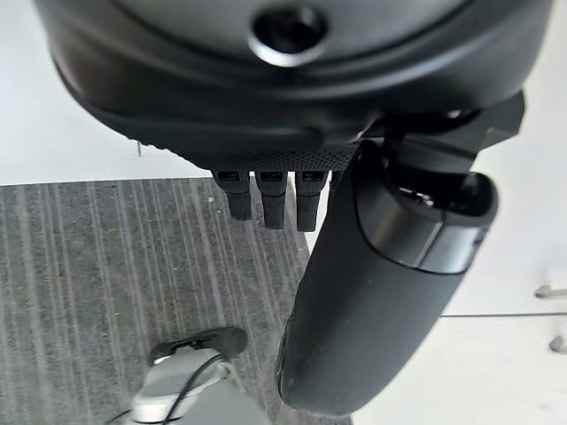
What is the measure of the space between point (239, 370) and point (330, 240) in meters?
0.588

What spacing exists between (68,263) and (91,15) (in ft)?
1.905

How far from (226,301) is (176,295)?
9.9 centimetres

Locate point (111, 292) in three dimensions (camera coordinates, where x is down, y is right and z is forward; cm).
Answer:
(12.6, -33.6, 49.1)

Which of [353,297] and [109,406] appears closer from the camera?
[353,297]

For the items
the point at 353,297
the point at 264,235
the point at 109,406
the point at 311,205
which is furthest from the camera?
the point at 264,235

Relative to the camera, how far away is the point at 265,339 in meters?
0.588

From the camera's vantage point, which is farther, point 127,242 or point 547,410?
point 127,242

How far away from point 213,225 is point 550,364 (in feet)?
1.907

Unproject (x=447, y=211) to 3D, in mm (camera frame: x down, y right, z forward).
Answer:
(-2, 31, 54)

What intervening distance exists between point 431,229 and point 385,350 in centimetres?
3.3

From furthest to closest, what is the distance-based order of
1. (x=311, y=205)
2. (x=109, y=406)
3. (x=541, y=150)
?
(x=109, y=406), (x=541, y=150), (x=311, y=205)

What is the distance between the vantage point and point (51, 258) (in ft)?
1.531

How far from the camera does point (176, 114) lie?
0.174 ft

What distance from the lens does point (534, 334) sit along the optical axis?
317mm

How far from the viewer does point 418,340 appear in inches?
2.53

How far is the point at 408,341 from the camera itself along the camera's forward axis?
6.4 centimetres

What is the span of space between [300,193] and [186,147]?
0.338ft

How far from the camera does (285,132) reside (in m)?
0.057

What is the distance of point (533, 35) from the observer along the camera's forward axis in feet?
0.136

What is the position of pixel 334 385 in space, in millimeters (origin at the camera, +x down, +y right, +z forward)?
(44, 10, 72)

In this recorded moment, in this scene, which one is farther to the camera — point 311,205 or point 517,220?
point 517,220

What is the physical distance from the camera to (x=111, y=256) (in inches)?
19.81
